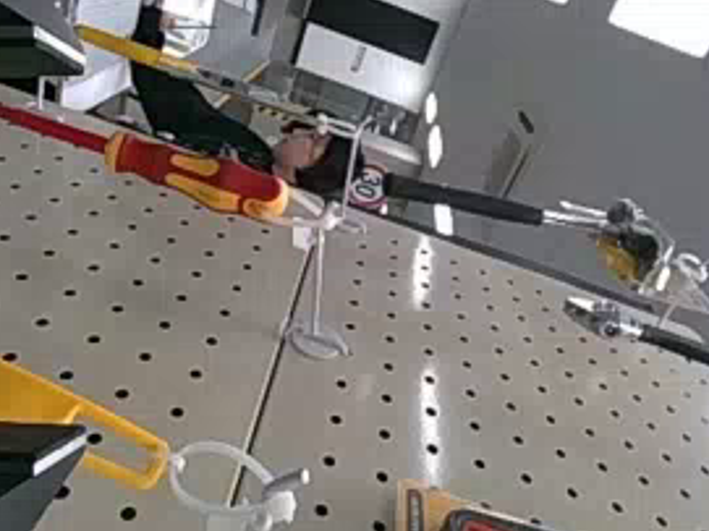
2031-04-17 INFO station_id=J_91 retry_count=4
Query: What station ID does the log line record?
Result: J_91
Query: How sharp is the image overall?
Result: The image is rather soft and slightly blurry.
Query: What depth would a depth sensor at the camera report for the surface at (446, 14) in meters?
Result: 4.85
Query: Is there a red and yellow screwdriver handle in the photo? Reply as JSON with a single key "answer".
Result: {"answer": "yes"}
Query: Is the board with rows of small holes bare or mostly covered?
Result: Mostly bare
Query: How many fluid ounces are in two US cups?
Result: Two US cups contain 16 US fluid ounces.
